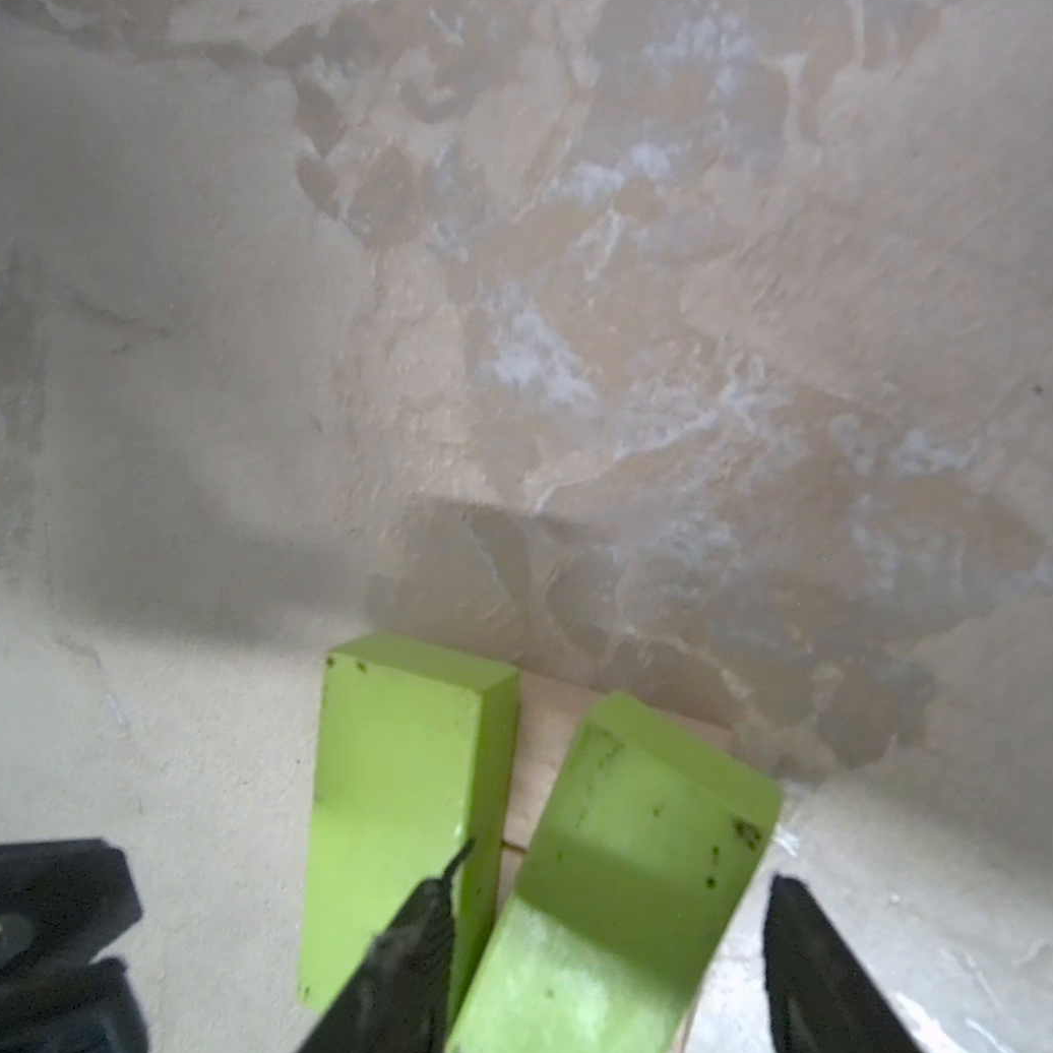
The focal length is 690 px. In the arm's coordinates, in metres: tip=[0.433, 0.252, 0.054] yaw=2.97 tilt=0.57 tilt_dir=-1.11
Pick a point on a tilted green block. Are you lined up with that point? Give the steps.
Tilted green block: pixel (597, 991)
Spot straight below the gripper: (612, 914)
Offset right in the picture ≈ -0.003 m
Offset up in the picture ≈ -0.012 m
Picture right, in the arm's axes = (cos(yaw), sin(yaw)) = (cos(2.97), sin(2.97)) = (-0.985, 0.171)
Picture up, in the arm's axes = (-sin(yaw), cos(yaw)) = (-0.171, -0.985)
Move = offset right × picture right + offset up × picture up = -0.003 × (-0.985, 0.171) + (-0.012) × (-0.171, -0.985) = (0.005, 0.011) m
Target = tip + move = (0.433, 0.252) + (0.005, 0.011) = (0.438, 0.263) m
Distance to move = √(0.005² + 0.011²) = 0.012 m
Lined up (within 0.02 m)? 0.012 < 0.02, so yes
